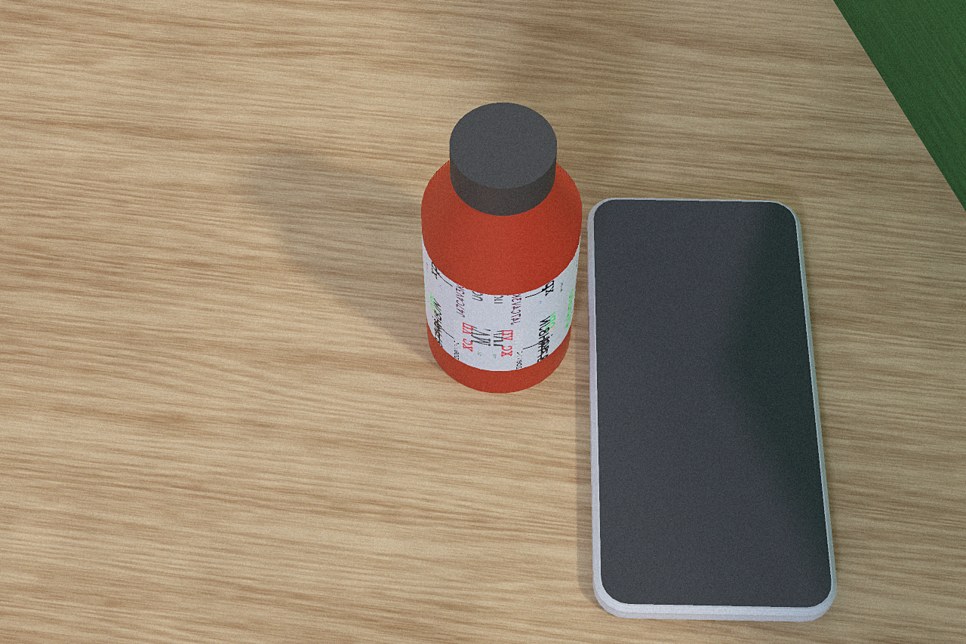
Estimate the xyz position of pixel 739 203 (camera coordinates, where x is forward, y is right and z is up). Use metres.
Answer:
(0.546, 0.088, 0.041)

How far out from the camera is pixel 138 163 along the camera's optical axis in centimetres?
56.4

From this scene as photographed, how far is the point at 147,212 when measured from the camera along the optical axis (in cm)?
55.3

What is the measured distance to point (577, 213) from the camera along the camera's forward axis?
18.31 inches

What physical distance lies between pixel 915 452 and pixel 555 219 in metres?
0.146

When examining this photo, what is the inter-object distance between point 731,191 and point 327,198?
0.142m

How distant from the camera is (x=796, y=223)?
0.542 m

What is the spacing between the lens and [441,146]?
568 mm

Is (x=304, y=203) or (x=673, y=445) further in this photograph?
(x=304, y=203)

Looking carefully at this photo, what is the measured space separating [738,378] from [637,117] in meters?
0.116

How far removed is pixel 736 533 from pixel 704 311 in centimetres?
7.9

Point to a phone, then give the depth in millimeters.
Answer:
(705, 414), 504 millimeters

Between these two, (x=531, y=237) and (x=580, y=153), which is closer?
(x=531, y=237)

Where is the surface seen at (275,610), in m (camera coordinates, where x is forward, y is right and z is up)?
(0.478, -0.062, -0.087)

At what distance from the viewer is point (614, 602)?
47.2cm

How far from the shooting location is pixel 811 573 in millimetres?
476

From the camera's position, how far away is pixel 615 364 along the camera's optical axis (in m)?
0.513

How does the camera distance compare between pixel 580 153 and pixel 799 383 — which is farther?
pixel 580 153
